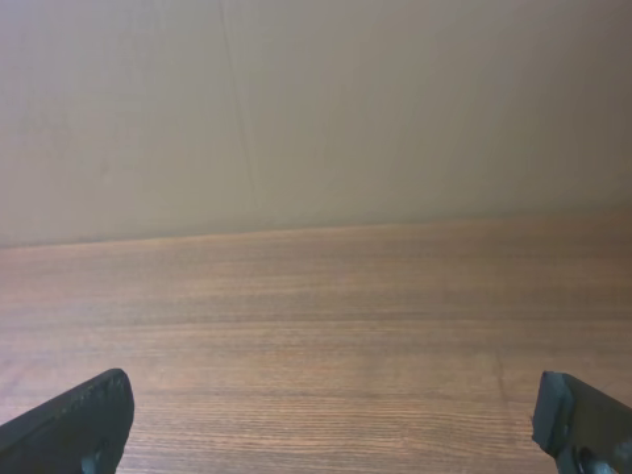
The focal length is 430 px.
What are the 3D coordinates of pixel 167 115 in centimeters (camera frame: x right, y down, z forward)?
(-21.3, -17.6, 62.9)

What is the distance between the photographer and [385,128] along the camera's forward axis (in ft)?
1.936

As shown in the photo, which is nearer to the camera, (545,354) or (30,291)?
(545,354)

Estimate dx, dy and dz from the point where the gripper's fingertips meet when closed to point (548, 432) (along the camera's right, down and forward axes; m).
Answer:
(0.044, 0.007, -0.007)

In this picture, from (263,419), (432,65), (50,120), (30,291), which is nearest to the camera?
(263,419)

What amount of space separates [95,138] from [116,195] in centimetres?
9.1

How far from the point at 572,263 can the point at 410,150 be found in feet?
0.840

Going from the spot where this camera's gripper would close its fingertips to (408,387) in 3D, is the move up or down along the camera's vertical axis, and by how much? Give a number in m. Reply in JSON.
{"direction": "down", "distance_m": 0.087}

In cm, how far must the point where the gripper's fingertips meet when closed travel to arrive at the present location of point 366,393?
26.6

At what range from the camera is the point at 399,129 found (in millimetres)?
588

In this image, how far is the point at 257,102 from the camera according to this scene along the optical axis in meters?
0.602

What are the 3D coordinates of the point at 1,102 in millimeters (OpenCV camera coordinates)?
(-464, -200, 655)

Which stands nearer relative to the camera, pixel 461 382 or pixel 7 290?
pixel 461 382

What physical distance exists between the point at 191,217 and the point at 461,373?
49.5cm

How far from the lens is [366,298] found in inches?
18.27

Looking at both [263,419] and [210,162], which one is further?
[210,162]

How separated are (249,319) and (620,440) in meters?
0.416

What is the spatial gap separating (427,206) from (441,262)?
144 mm

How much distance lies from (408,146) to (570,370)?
36.3 cm

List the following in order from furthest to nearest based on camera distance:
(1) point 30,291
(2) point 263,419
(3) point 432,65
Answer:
1. (1) point 30,291
2. (3) point 432,65
3. (2) point 263,419

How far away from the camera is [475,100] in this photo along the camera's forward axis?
0.555m

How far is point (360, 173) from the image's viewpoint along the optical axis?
2.045ft

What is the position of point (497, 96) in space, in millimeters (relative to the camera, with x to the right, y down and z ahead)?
(240, -186, 549)

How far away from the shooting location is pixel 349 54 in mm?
556

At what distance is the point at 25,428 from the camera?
0.067 meters

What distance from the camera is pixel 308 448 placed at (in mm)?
304

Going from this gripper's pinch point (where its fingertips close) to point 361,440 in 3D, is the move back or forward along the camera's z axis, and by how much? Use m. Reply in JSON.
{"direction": "forward", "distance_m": 0.207}
